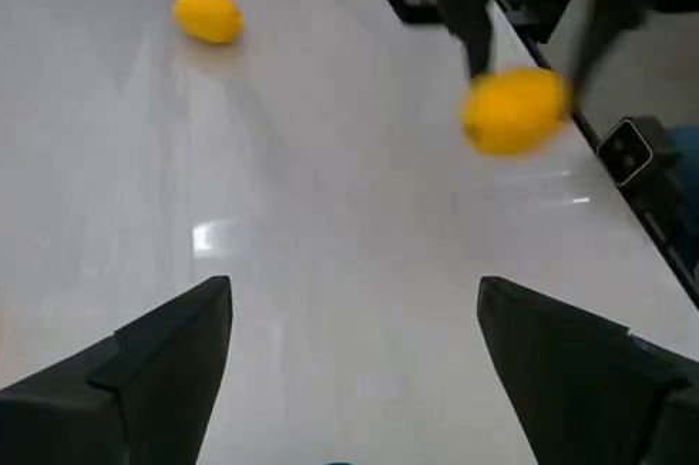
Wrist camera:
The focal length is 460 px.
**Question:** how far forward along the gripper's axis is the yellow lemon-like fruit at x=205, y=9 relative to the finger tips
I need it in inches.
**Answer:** Approximately 15.6 in.

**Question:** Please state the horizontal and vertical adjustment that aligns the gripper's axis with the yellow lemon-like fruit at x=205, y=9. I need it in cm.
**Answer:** Left 11.9 cm; up 10.1 cm.

